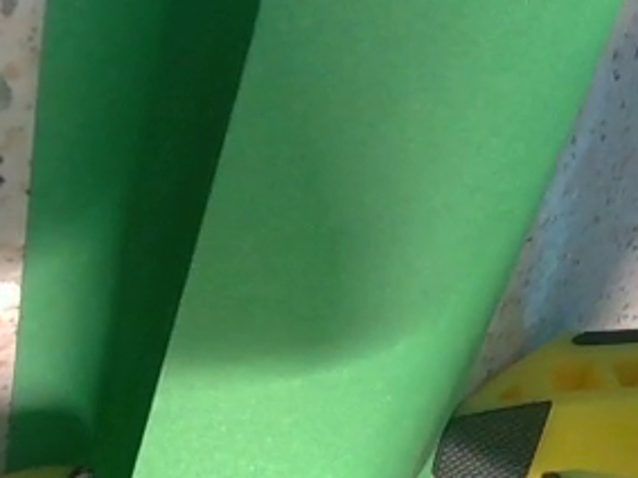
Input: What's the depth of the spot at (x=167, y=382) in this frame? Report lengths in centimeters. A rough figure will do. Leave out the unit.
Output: 10
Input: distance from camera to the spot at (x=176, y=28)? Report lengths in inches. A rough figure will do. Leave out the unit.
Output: 3
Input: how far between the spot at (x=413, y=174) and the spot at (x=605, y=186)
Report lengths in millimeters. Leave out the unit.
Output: 91
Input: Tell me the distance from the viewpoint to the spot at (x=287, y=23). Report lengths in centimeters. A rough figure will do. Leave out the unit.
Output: 9
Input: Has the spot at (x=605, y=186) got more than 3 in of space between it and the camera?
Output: Yes
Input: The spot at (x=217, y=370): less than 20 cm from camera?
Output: Yes
